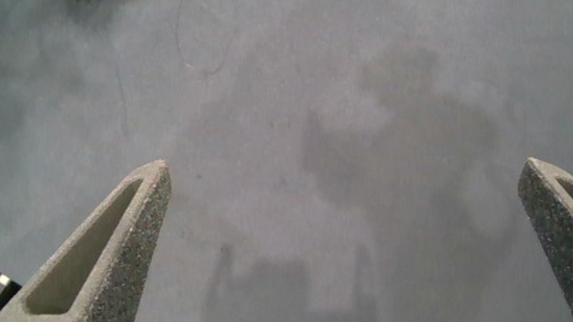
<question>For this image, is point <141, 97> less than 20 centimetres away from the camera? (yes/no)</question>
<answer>no</answer>
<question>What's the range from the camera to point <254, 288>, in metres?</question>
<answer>I'd estimate 0.348 metres.</answer>
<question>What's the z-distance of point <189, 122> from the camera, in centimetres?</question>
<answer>I'd say 36.9 centimetres.</answer>
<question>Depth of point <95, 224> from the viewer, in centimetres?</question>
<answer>About 9.8 centimetres from the camera.</answer>
